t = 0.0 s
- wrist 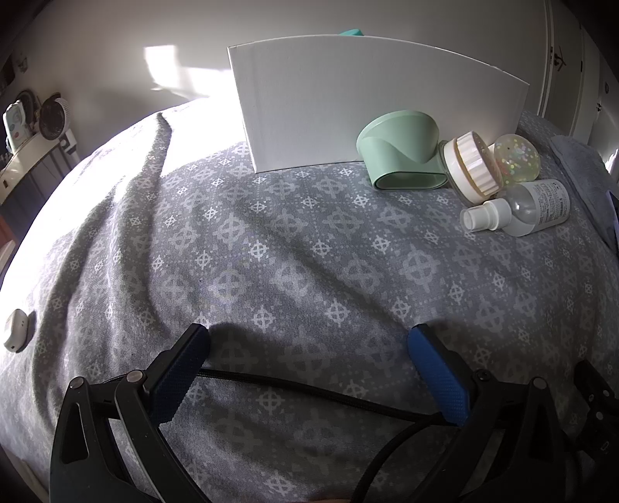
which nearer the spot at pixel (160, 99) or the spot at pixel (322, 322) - The spot at pixel (322, 322)
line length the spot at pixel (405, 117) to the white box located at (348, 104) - 1.8 inches
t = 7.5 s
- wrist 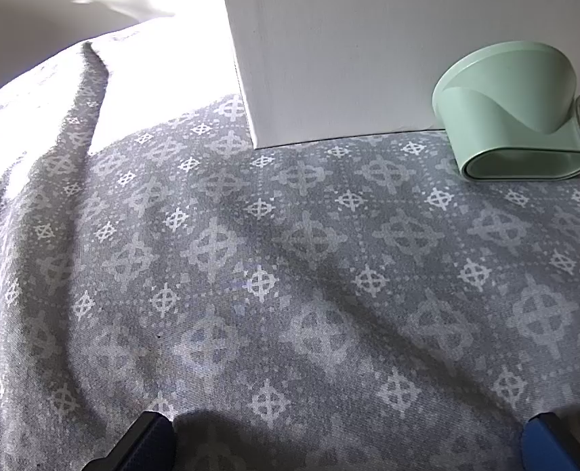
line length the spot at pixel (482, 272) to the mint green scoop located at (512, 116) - 3.0 inches
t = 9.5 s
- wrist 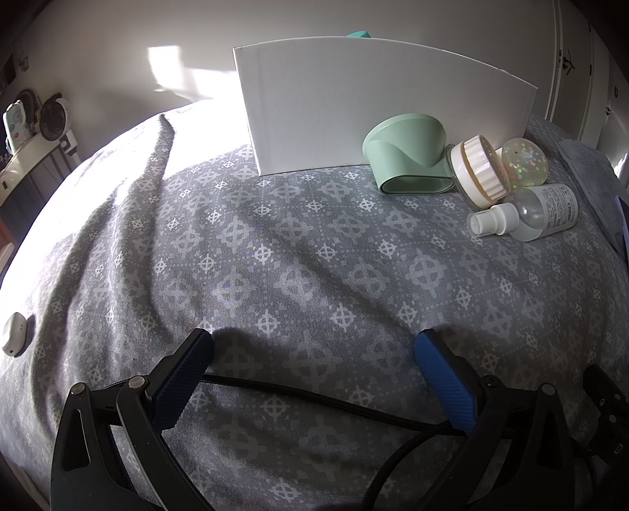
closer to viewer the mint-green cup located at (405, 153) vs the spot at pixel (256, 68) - The spot at pixel (256, 68)
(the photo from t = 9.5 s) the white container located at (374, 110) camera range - 6.4 inches
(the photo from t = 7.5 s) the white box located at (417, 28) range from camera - 6.7 inches
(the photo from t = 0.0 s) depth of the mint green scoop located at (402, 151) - 6.4 inches
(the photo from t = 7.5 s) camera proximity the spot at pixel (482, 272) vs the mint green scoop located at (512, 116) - The spot at pixel (482, 272)
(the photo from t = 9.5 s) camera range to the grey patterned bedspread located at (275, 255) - 5.8 inches
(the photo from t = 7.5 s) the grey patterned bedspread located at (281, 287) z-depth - 5.8 inches
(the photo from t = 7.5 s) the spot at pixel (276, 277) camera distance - 5.9 inches
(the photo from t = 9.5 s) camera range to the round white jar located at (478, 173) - 5.6 inches
